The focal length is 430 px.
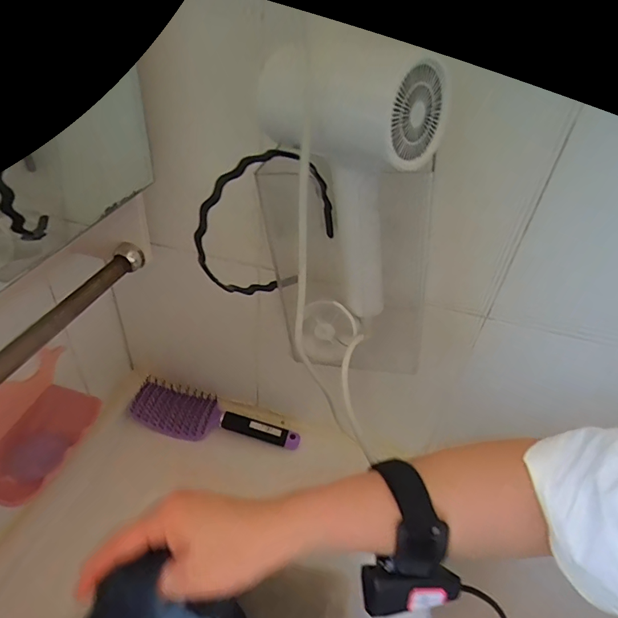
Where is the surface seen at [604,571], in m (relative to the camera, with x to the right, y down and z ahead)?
(0.178, 0.158, 0.261)

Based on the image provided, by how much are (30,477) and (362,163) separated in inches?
17.36

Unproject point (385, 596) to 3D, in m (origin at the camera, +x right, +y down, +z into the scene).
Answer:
(0.056, 0.212, 0.320)

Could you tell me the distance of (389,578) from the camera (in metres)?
0.320

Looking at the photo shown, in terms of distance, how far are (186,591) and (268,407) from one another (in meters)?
0.376

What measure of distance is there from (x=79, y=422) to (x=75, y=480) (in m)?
0.176

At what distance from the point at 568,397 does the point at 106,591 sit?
1.613 ft

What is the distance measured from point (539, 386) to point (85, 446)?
1.963ft

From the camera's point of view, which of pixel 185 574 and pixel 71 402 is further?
pixel 71 402

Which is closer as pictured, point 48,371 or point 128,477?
point 48,371

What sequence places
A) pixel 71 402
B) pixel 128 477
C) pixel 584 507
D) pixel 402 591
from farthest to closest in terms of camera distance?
pixel 128 477, pixel 71 402, pixel 402 591, pixel 584 507

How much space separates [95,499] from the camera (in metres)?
0.600

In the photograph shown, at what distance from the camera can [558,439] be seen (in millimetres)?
312

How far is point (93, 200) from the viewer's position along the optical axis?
1.644 feet

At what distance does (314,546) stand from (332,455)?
0.363 metres

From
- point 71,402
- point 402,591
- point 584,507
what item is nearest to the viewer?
point 584,507

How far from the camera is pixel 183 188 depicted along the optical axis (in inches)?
18.34

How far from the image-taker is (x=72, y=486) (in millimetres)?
593

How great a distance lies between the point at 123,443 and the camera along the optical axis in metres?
0.613

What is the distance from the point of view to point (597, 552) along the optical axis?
260 millimetres

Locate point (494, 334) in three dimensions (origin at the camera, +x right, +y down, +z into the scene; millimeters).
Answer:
(202, 28, 474)

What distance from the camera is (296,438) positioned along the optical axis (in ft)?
2.033
